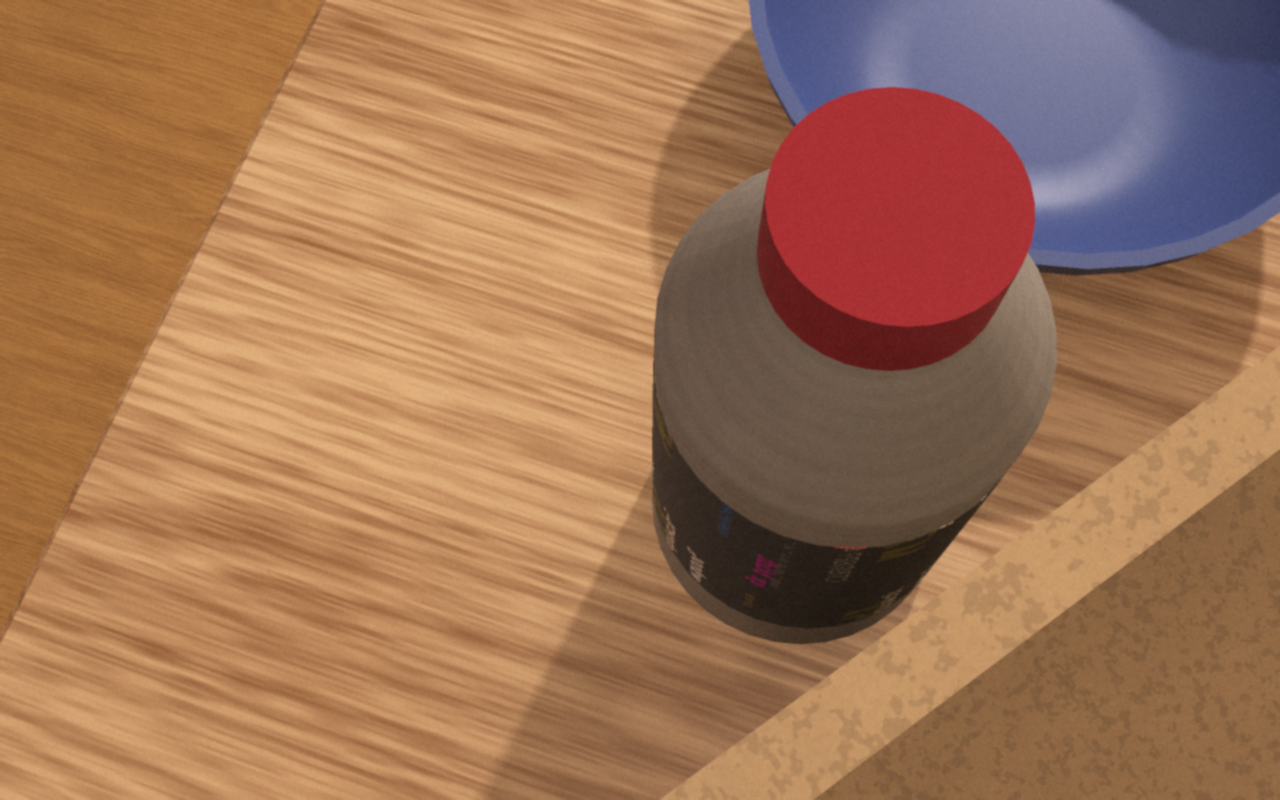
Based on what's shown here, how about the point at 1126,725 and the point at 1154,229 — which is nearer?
the point at 1126,725

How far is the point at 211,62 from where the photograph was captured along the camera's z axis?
1225 millimetres

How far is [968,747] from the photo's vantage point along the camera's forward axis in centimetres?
24.9

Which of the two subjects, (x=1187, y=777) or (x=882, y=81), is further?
(x=882, y=81)

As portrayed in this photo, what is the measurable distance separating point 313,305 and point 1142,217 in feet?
0.541

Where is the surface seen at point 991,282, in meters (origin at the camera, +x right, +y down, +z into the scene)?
(0.038, -0.013, 0.154)

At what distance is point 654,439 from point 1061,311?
104 mm

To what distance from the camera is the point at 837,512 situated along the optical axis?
18.1 centimetres

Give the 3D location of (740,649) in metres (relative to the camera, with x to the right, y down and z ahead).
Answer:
(0.018, 0.046, 0.258)

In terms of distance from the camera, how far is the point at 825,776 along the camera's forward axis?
13.4cm

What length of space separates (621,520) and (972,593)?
132 mm

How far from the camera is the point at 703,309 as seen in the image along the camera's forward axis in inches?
7.14

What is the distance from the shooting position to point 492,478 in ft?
0.885

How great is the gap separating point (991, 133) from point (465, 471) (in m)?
0.139

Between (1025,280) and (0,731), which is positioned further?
(0,731)

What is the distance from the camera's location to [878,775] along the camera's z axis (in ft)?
0.812

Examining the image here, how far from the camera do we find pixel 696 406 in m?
0.184

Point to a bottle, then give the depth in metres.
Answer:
(846, 364), 0.167 metres
